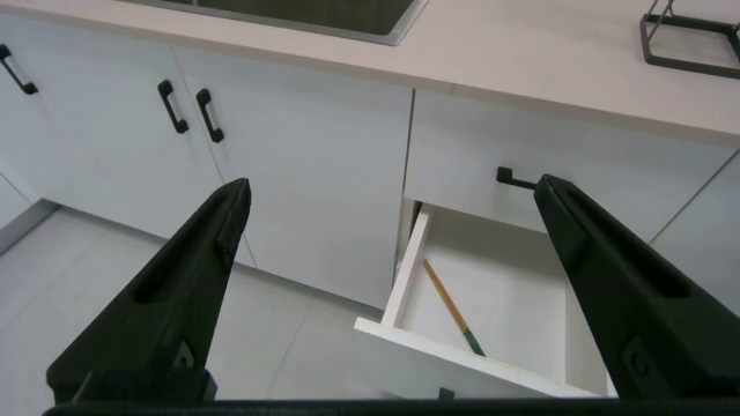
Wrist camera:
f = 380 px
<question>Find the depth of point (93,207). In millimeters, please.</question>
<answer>about 1099 millimeters</answer>
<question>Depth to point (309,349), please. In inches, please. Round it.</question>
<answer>about 39 inches</answer>
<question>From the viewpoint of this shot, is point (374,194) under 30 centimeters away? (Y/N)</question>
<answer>N</answer>
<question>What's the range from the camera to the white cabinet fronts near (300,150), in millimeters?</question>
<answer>about 656 millimeters</answer>
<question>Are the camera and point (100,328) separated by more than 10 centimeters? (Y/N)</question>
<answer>N</answer>
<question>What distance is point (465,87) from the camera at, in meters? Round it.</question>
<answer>about 0.46 meters</answer>
